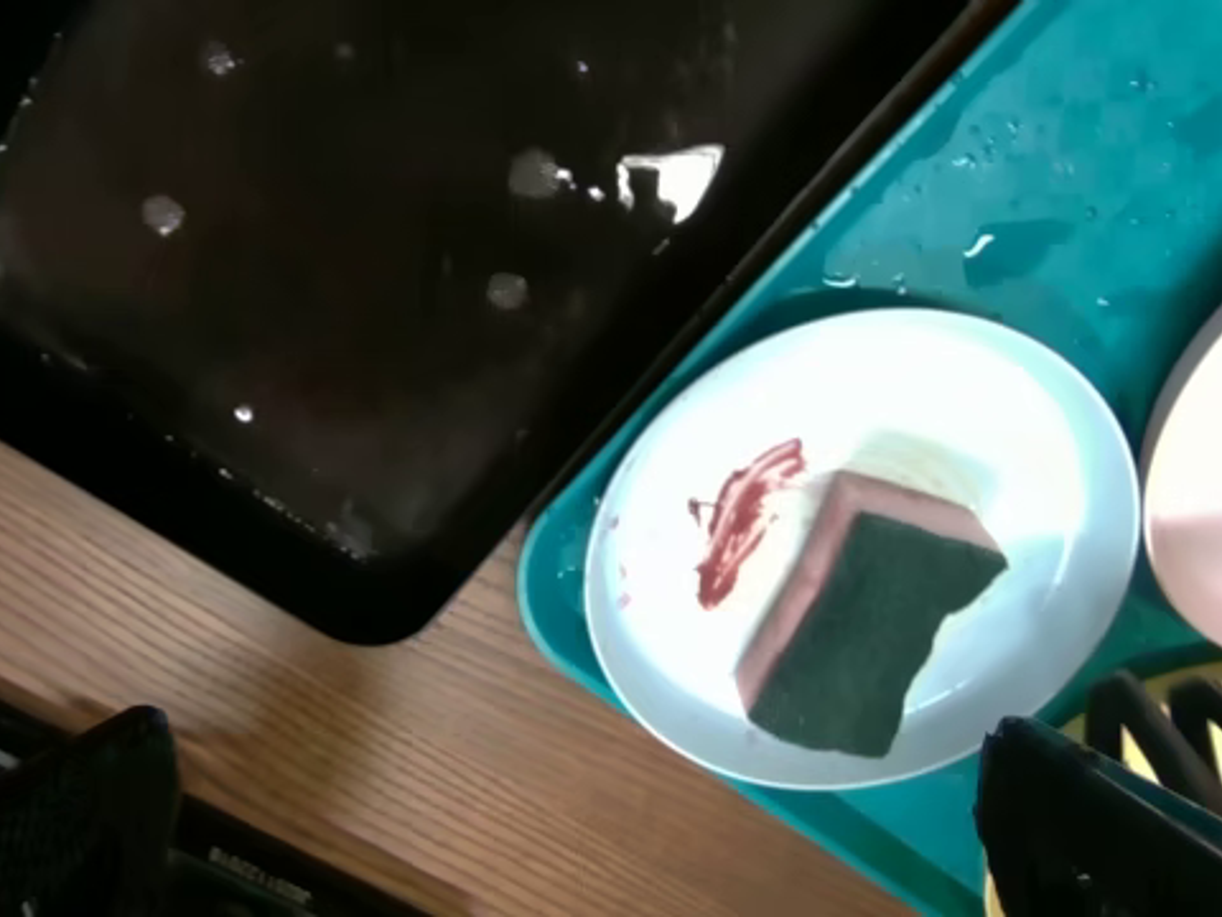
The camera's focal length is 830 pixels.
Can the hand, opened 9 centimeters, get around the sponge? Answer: Yes.
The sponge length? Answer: 9.7 centimeters.
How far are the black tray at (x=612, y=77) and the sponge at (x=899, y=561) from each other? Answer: 17.2 centimeters.
